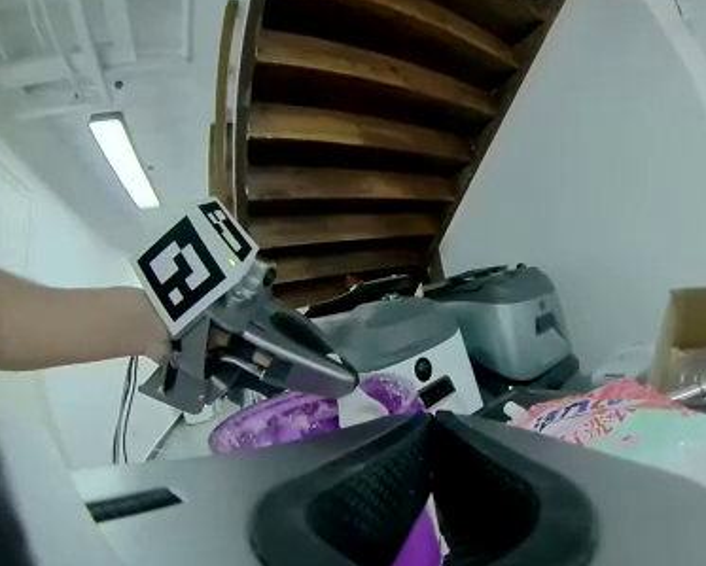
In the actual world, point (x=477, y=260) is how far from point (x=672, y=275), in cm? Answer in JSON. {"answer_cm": 104.9}
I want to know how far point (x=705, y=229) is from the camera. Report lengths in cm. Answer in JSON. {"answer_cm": 50.9}
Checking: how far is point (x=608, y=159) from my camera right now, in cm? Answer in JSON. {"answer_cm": 79.9}
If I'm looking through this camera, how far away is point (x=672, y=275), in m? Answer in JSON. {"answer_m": 0.641}
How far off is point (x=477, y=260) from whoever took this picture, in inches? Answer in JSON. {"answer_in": 62.3}
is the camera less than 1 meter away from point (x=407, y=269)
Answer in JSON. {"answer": false}
